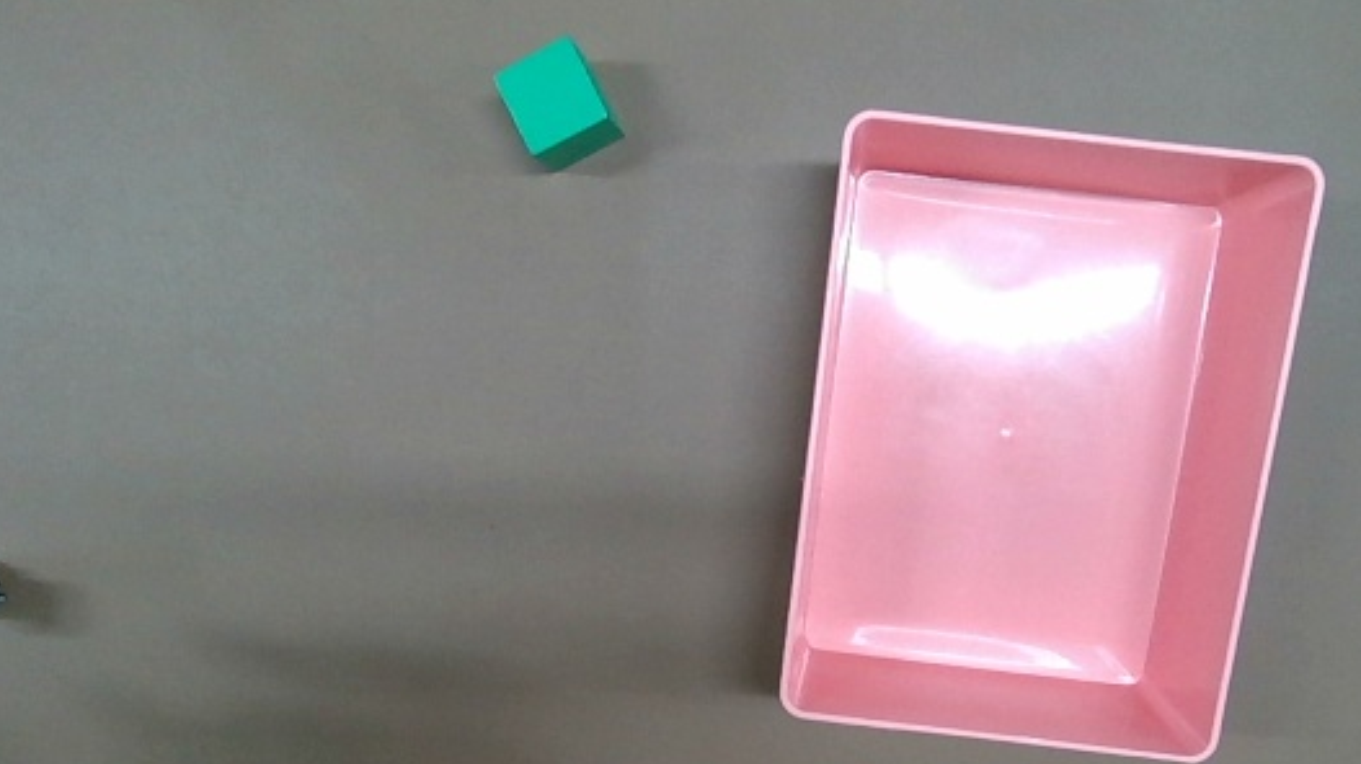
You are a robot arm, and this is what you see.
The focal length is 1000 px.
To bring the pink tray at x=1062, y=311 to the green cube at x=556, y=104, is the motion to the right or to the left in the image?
left
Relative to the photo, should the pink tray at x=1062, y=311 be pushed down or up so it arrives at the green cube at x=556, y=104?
up
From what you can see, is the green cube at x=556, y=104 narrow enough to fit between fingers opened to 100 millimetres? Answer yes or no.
yes
